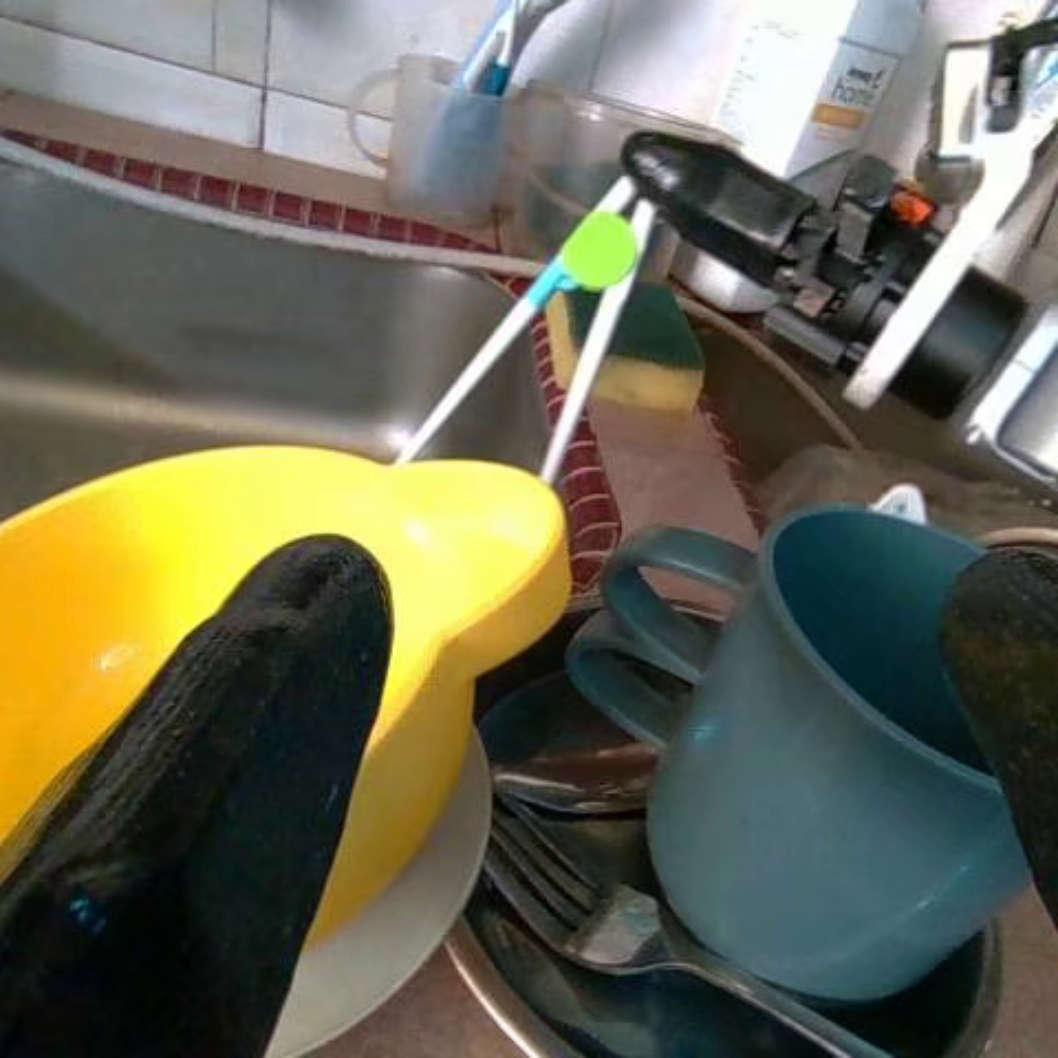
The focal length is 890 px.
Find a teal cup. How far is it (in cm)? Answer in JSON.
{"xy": [832, 836], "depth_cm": 17.0}
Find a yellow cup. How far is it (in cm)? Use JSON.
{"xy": [34, 633], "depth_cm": 17.6}
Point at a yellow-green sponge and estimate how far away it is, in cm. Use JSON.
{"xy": [651, 369], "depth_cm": 41.5}
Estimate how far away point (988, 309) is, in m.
0.28
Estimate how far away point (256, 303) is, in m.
0.50
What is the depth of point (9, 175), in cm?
43.9
